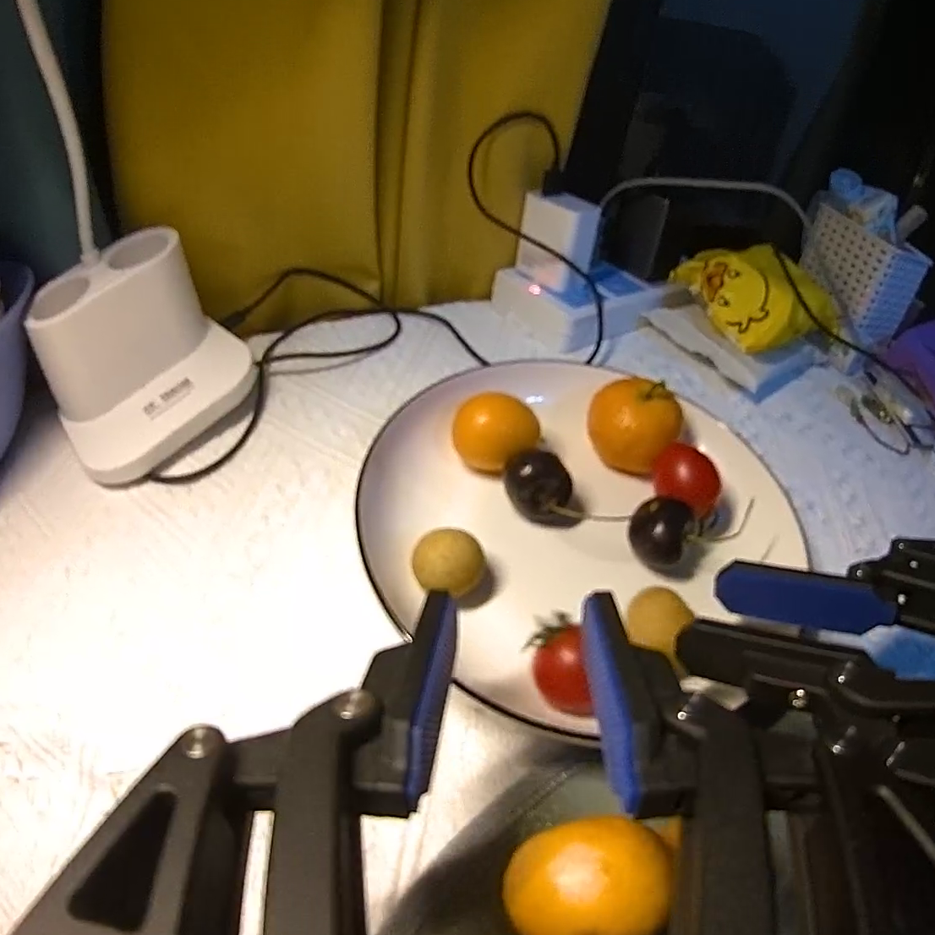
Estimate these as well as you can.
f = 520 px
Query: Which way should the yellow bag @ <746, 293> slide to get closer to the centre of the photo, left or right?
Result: Left.
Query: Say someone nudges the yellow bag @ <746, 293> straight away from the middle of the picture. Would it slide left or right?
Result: Right.
